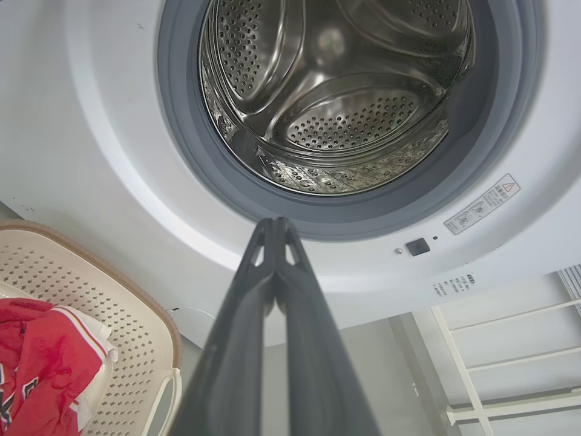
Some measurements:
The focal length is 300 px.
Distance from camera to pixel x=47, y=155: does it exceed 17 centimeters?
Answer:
yep
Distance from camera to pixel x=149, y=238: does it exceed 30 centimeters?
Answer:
yep
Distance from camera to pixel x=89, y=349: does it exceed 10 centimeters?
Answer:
yep
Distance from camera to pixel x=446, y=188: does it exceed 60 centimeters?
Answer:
nope
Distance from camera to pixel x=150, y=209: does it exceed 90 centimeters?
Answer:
nope
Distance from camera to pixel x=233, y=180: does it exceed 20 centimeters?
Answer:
yep
